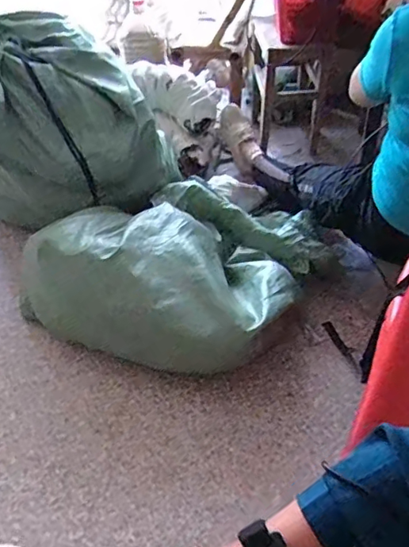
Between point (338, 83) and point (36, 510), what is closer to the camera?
point (36, 510)

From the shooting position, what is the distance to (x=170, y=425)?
1132 millimetres

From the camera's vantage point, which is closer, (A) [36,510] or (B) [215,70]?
(A) [36,510]

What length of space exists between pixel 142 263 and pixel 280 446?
18.83 inches

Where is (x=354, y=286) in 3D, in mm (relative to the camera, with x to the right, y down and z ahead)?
(404, 35, 1395)

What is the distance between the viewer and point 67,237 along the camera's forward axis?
117.3 cm

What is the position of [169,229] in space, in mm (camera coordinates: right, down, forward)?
(-80, -100, 1222)

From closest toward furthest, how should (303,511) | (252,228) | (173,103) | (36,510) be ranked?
(303,511)
(36,510)
(252,228)
(173,103)

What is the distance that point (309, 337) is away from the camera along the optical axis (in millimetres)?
1245

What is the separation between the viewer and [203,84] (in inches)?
69.24

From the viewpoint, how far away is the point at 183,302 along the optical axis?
111.4 cm

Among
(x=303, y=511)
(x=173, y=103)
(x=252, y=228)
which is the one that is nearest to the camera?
(x=303, y=511)

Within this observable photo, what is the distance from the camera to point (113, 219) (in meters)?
1.241

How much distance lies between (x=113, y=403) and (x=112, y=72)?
2.692ft

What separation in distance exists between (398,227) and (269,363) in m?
0.416

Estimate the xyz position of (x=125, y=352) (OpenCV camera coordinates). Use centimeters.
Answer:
(-17.8, 17.8, 120.0)

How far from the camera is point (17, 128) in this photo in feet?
4.208

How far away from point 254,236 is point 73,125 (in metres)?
0.523

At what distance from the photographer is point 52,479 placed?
3.502ft

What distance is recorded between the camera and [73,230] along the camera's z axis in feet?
3.924

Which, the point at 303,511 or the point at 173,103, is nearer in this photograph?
the point at 303,511

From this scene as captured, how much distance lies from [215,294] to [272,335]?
0.204 meters

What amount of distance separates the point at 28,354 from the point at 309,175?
83.9cm
